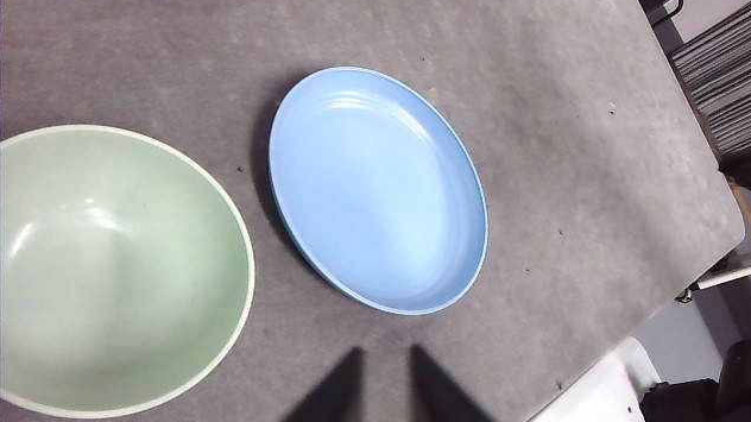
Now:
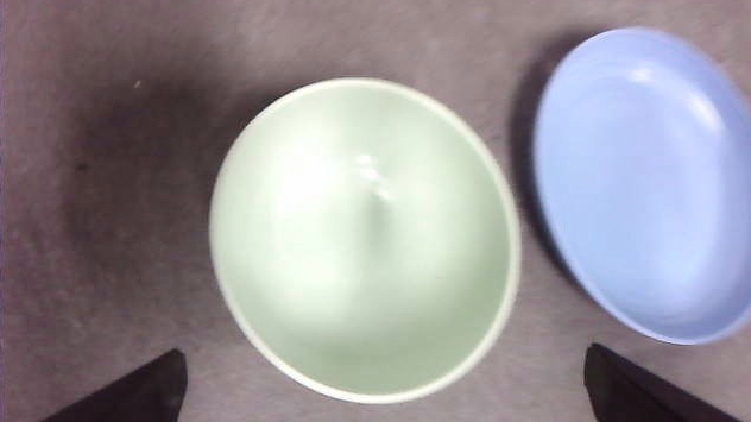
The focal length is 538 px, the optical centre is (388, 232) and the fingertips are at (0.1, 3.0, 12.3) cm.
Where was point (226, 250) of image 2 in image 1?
out of view
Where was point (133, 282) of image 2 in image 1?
out of view
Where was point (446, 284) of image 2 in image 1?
[199, 303]
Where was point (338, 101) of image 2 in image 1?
[53, 147]
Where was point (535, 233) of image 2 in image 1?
[288, 247]
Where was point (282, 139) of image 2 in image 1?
out of view
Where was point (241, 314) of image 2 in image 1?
out of view
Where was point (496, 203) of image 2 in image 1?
[231, 222]
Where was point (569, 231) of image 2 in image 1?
[316, 239]
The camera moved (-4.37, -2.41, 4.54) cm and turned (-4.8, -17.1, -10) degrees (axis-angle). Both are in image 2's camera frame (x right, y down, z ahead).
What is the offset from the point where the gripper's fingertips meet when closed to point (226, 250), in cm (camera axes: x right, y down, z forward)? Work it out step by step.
In image 1: out of view, so can't triangulate
Estimated depth: about 20.9 cm
Right of the camera = (x - centre x) * depth / focal length = (226 - 388) * 20.9 / 538 = -6.3 cm
Down from the camera = (y - centre y) * depth / focal length = (250 - 232) * 20.9 / 538 = 0.7 cm
Offset = (right, down, depth) - fingertips = (-6.3, 0.7, 20.9) - (0.1, 3.0, 12.3) = (-6.4, -2.3, 8.6) cm
Between the fingers? no
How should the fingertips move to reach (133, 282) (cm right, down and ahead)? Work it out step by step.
In image 1: out of view, so can't triangulate
Estimated depth: about 23.9 cm
Right of the camera = (x - centre x) * depth / focal length = (133 - 388) * 23.9 / 538 = -11.3 cm
Down from the camera = (y - centre y) * depth / focal length = (282 - 232) * 23.9 / 538 = 2.2 cm
Offset = (right, down, depth) - fingertips = (-11.3, 2.2, 23.9) - (0.1, 3.0, 12.3) = (-11.4, -0.8, 11.6) cm
Between the fingers? no
